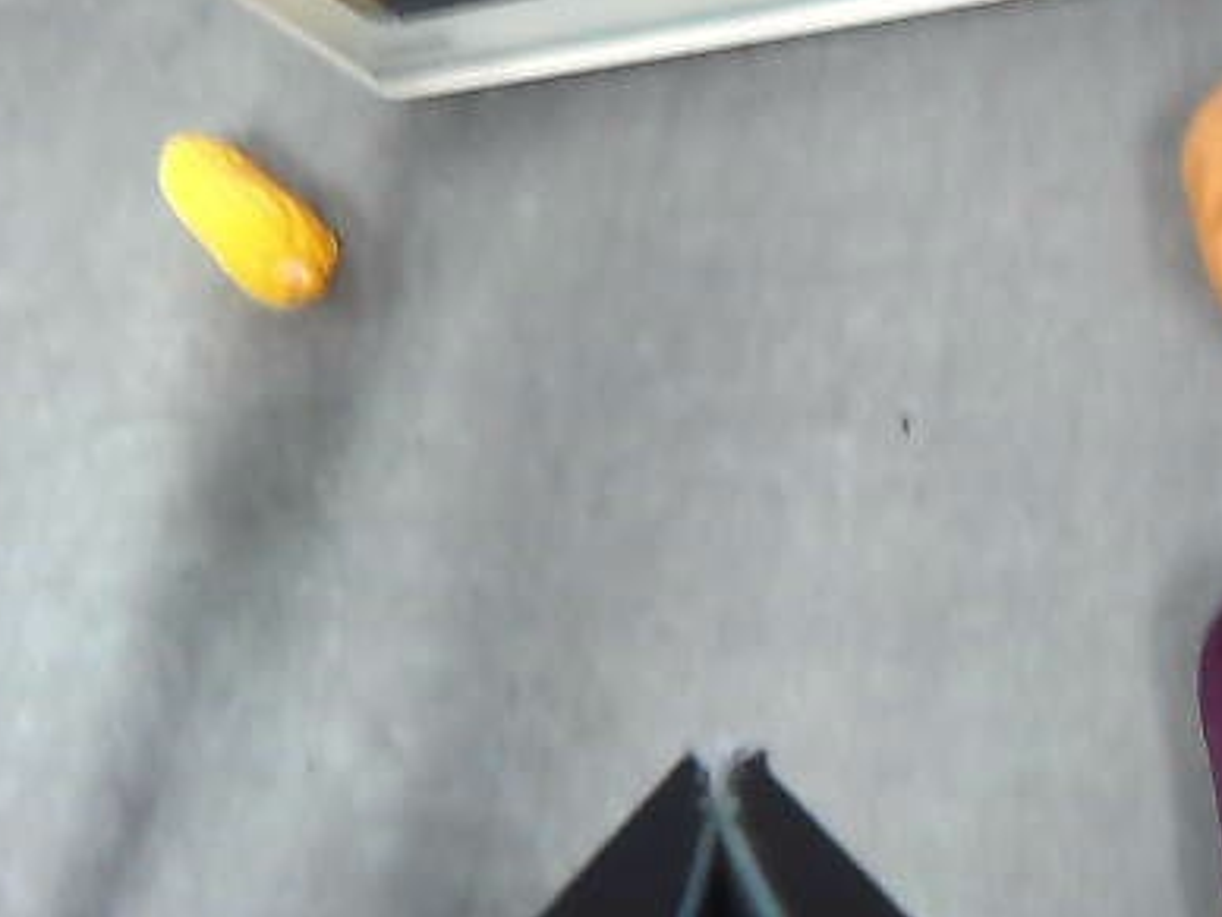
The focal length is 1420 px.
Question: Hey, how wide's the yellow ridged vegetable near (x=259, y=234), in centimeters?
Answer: 4.1 centimeters

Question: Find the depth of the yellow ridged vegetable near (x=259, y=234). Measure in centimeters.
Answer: 60.2 centimeters

